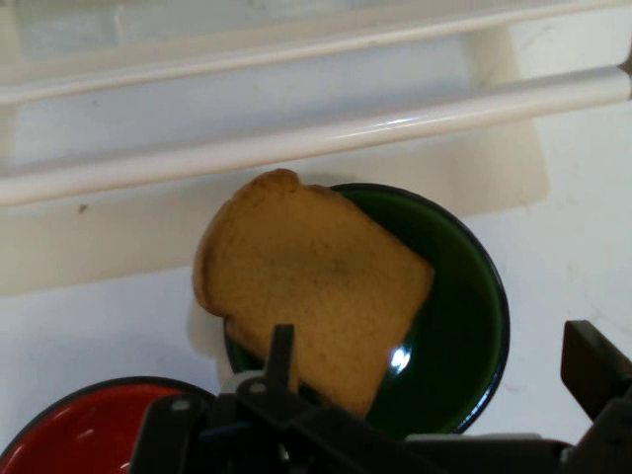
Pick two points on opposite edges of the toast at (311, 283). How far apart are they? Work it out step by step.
Real span ≈ 12.8 cm
Opposite edges: (212, 220), (402, 340)
Span in the image = √((402 - 212)² + (340 - 220)²) = 225 px
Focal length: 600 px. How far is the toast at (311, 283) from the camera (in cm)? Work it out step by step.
Depth = focal length · real span / span in the image = 600 · 12.8 / 225 = 34.1 cm
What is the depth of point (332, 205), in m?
0.334
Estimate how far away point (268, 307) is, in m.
0.315
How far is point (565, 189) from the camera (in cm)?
40.8
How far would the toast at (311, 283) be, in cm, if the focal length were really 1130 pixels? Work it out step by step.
Depth = focal length · real span / span in the image = 1130 · 12.8 / 225 = 64.3 cm
